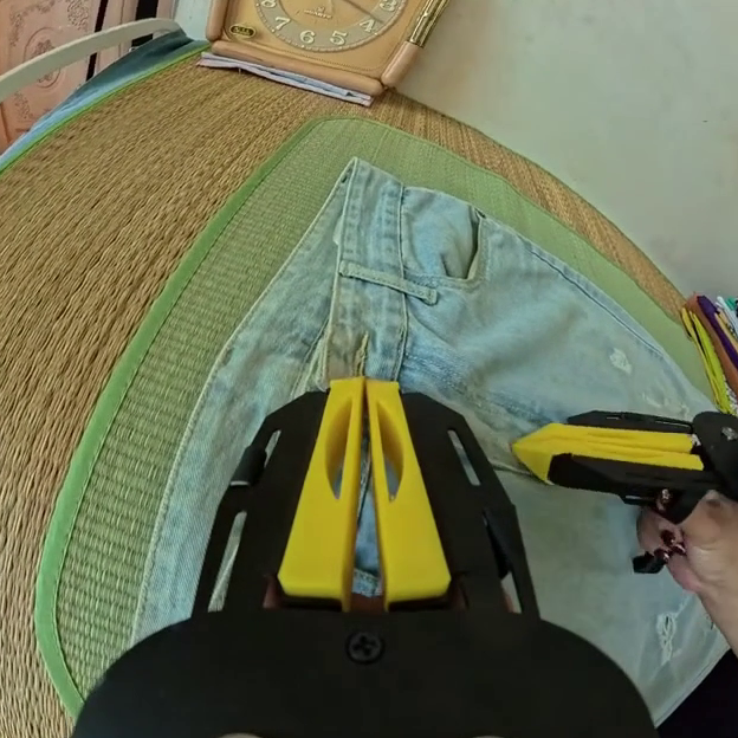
The spot at (193, 261) vs the spot at (408, 189): is the first one nearer the camera?
Yes
The spot at (477, 200) vs the spot at (291, 247): is the first one nearer the camera?
No
The spot at (129, 179) vs the spot at (167, 491): is the first one nearer the camera?
No
Let me know the depth of the spot at (374, 200). (Unit: inches) Roughly is fine.
12 inches
Give me the direct distance from the spot at (477, 200) to the spot at (291, 247). (Unit: inches) Roughly is fine.
13 inches
Could you work out the distance between the spot at (129, 179) and the spot at (167, 491) in inches? Roughly is fine.
12 inches
how far apart the spot at (193, 261) and the spot at (408, 189)
(Unit: inches) Roughly is fine.
9 inches
